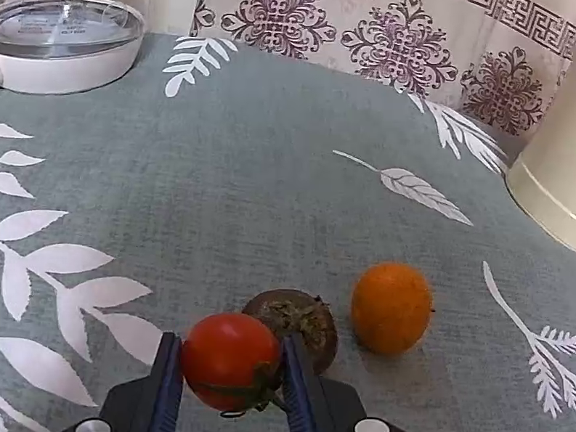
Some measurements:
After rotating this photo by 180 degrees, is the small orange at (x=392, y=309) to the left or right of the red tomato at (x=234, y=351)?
left

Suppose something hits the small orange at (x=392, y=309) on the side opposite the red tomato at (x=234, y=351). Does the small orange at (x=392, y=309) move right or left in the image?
left

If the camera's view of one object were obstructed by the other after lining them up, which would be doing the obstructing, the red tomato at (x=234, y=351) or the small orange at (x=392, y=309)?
the red tomato

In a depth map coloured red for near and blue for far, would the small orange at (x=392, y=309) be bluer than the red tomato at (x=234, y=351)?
yes

